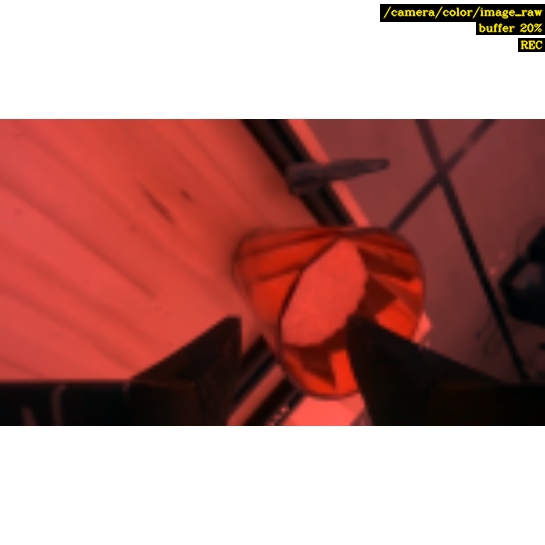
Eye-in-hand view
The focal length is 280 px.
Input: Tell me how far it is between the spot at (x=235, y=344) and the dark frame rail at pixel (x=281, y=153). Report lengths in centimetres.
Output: 16.4 centimeters.
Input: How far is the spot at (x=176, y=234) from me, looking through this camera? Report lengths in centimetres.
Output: 19.8 centimeters.
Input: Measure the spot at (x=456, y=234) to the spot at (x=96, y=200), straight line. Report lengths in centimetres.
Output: 204.4 centimeters.
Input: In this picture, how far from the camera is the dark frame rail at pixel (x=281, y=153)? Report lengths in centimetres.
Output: 20.7 centimeters.
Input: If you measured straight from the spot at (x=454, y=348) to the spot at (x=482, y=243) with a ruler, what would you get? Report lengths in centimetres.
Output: 78.8 centimeters.
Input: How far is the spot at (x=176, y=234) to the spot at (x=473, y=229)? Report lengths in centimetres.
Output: 215.8 centimeters.
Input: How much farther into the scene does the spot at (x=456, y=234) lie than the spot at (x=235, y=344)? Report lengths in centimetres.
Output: 164.9 centimeters.
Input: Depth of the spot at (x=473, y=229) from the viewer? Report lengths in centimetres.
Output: 180.6 centimeters.
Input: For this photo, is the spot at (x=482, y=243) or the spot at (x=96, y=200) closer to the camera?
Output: The spot at (x=96, y=200).
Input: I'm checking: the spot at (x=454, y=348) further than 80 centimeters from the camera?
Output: Yes.
